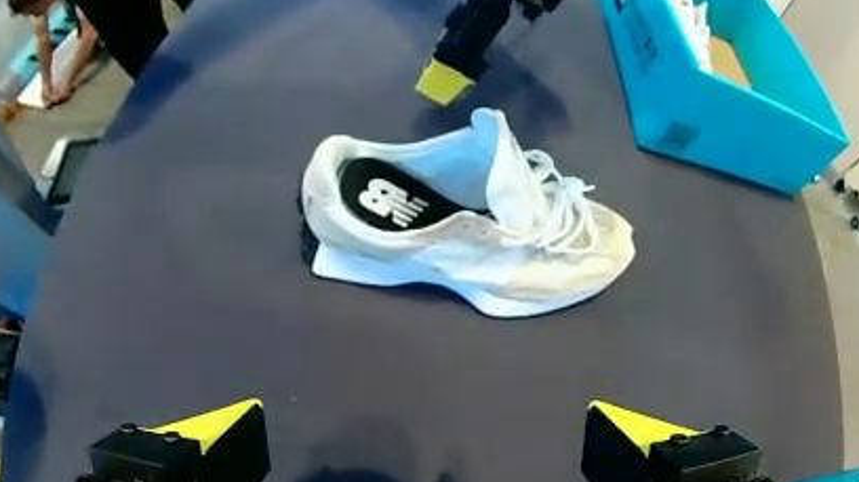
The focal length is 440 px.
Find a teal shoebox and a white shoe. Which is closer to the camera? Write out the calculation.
Teal shoebox: at (714, 89), depth ≈ 37.7 cm
White shoe: at (508, 238), depth ≈ 31.5 cm
Comparison: 31.5 < 37.7
Closer to the camera: white shoe
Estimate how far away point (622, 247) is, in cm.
35.5
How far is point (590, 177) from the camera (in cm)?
45.8
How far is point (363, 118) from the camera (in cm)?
45.9
